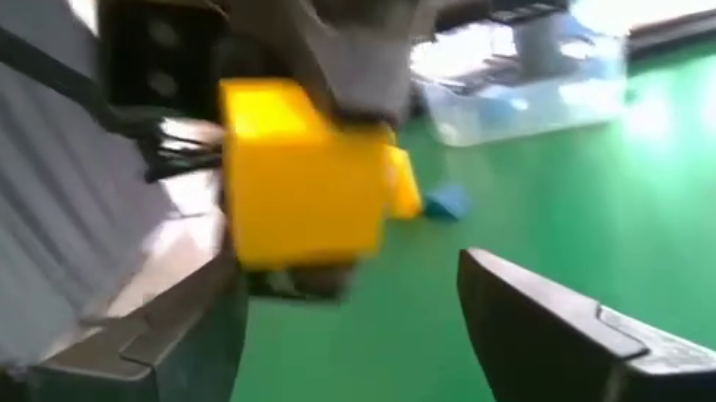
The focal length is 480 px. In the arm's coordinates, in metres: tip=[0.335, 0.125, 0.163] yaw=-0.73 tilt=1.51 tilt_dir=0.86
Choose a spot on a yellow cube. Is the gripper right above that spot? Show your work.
Yellow cube: pixel (307, 184)
Spot straight below the gripper: (362, 268)
Offset right in the picture ≈ -0.003 m
Offset up in the picture ≈ -0.010 m (measured in the arm's xy plane; from this camera angle, the point appears above the landing spot)
Picture right, in the arm's axes = (cos(yaw), sin(yaw)) = (cos(-0.73), sin(-0.73)) = (0.745, -0.667)
Picture up, in the arm's axes = (-sin(yaw), cos(yaw)) = (0.667, 0.745)
Move = offset right × picture right + offset up × picture up = -0.003 × (0.745, -0.667) + (-0.010) × (0.667, 0.745) = (-0.009, -0.005) m
New position = tip + move = (0.335, 0.125) + (-0.009, -0.005) = (0.326, 0.120) m
Distance to move = √((-0.009)² + (-0.005)²) = 0.010 m
Lined up (within 0.02 m)? 0.010 < 0.02, so yes
